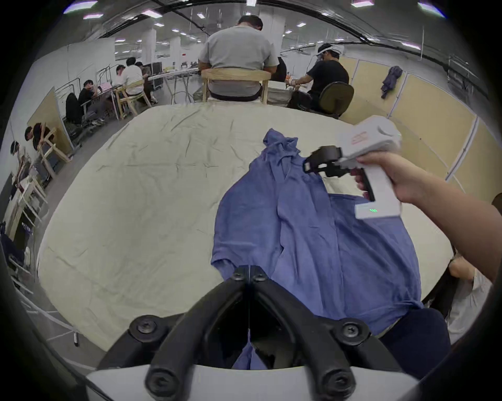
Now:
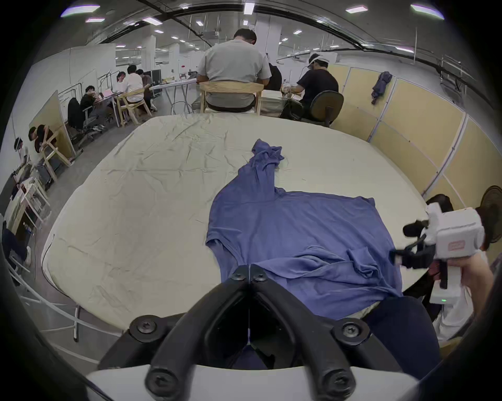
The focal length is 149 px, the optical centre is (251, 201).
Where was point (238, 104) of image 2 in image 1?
[243, 92]
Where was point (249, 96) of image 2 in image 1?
[255, 84]
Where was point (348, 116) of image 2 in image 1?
[357, 110]
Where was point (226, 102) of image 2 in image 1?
[231, 91]
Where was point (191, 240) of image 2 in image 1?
[192, 256]
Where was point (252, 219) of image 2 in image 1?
[269, 228]
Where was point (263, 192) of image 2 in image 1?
[280, 191]
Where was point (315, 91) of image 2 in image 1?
[325, 82]
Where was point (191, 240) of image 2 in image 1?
[192, 255]
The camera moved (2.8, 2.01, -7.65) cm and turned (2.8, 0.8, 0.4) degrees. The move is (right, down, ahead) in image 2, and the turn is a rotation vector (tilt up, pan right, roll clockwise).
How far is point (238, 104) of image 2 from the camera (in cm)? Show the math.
Same point in image 1: (243, 92)
Lens distortion: too large to triangulate
Estimated depth ≈ 104.4 cm
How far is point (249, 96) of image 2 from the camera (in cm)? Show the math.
Same point in image 1: (255, 84)
Lens distortion: too large to triangulate
Estimated depth ≈ 101.4 cm
